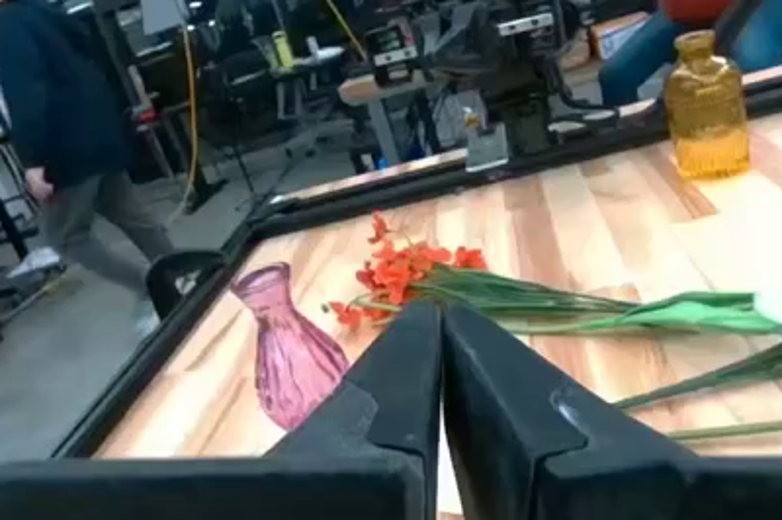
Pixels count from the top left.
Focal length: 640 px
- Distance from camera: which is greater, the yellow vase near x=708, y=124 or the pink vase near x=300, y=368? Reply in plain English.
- Between the yellow vase near x=708, y=124 and the pink vase near x=300, y=368, the object deeper in the scene is the yellow vase.
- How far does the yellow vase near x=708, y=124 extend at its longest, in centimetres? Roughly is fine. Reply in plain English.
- The estimated length of the yellow vase near x=708, y=124 is 13 cm.
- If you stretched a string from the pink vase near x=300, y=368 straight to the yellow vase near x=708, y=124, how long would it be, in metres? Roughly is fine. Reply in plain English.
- The vector from the pink vase near x=300, y=368 to the yellow vase near x=708, y=124 has a length of 0.42 m.
